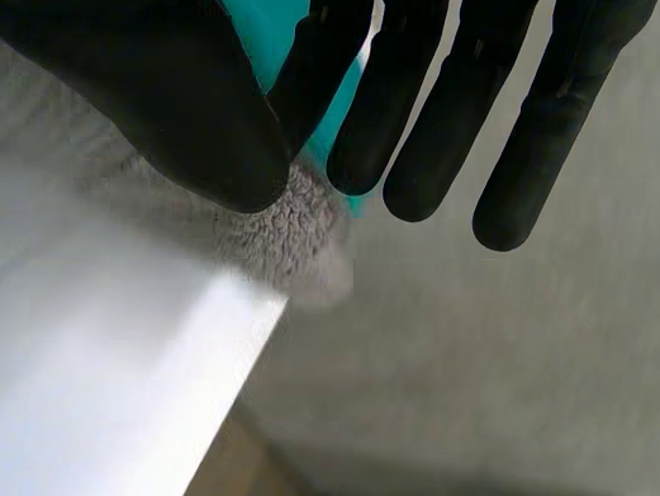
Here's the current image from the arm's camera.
Input: Tell me which of pixel [474, 284] and pixel [297, 336] sits nearer to the lens.
Output: Pixel [474, 284] sits closer.
Input: Tell me which of pixel [51, 185] and pixel [351, 359] sits nearer to the lens.
Output: Pixel [51, 185] sits closer.
Input: Tell me which of pixel [476, 444] and pixel [636, 138] sits nearer to the lens.
Output: Pixel [636, 138] sits closer.
Input: Taking 50 centimeters as the threshold, is pixel [540, 442] beyond it from the camera? True or false?
Output: True.
Input: Tell me how far it is between pixel [476, 444] and pixel [474, 284].
Output: Somewhere around 44.3 centimeters.
